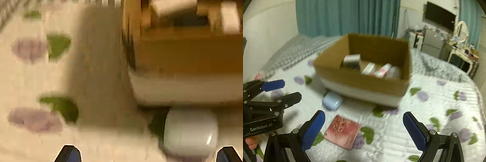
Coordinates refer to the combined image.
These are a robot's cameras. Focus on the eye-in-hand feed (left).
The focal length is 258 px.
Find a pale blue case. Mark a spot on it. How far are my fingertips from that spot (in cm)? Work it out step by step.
Where the fingertips would meet: at (146, 152), depth ~ 13.1 cm
Pale blue case: at (191, 133), depth ~ 22.0 cm
Forward = object depth - fingertip depth = 22.0 - 13.1 = 8.9 cm
Right of the fingertips ~ 3.8 cm
Down from the fingertips ~ 0.8 cm
Total distance = sqrt(forward**2 + right**2 + down**2) = sqrt(8.9**2 + 3.8**2 + 0.8**2) = 9.7 cm
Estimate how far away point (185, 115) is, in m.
0.23
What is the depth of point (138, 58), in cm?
18.0
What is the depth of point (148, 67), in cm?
18.8
